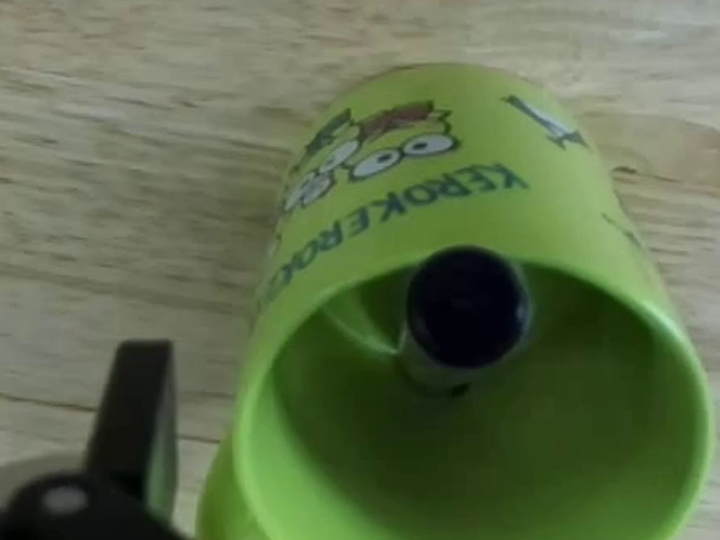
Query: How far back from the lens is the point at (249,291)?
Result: 30.8 cm.
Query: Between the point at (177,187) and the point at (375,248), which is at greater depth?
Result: The point at (177,187).
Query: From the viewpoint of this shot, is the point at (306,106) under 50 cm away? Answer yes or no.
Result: Yes.
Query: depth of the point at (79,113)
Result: 28.4 cm.
